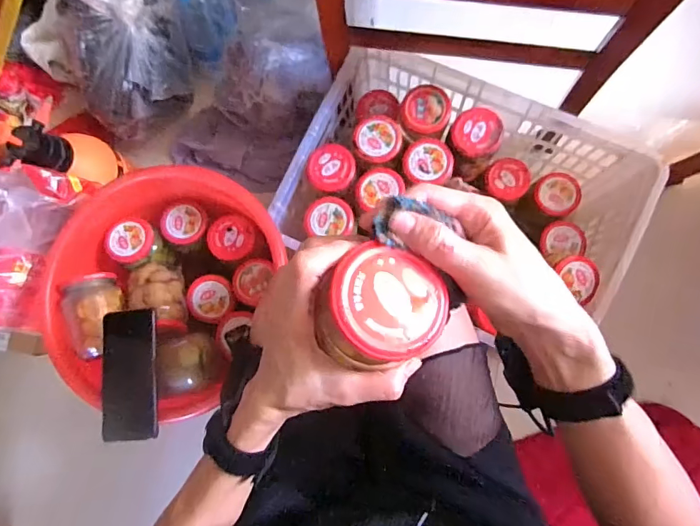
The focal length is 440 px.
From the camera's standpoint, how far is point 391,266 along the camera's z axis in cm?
26.3

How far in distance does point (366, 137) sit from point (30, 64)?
66.2 cm

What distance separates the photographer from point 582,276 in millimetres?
623

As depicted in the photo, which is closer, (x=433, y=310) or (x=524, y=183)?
(x=433, y=310)

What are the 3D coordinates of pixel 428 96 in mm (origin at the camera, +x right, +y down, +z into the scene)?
(114, -241, 660)

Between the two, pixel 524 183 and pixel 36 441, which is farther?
pixel 36 441

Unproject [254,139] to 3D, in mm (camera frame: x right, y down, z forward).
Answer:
(-195, -249, 895)

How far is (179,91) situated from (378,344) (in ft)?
2.423

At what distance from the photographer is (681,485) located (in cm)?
31.4

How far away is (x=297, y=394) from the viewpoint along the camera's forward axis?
0.288 metres

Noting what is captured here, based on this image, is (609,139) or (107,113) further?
(107,113)

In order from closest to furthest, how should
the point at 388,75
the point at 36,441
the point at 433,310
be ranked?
the point at 433,310
the point at 388,75
the point at 36,441

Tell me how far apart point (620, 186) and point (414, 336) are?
2.032ft

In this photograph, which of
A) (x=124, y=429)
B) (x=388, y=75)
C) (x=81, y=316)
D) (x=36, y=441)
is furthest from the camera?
(x=36, y=441)

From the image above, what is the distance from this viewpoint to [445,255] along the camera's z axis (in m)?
0.257

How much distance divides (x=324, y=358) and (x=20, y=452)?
1007 millimetres

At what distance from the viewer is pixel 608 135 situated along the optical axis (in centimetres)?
64.8

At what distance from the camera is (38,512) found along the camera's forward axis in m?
0.889

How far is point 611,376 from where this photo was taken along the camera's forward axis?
0.283 m

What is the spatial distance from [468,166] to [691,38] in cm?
106.9

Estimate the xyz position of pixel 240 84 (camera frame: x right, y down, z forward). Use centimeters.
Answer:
(-19.3, -31.0, 77.3)

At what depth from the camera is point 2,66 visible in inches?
29.48

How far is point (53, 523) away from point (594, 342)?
1.123m
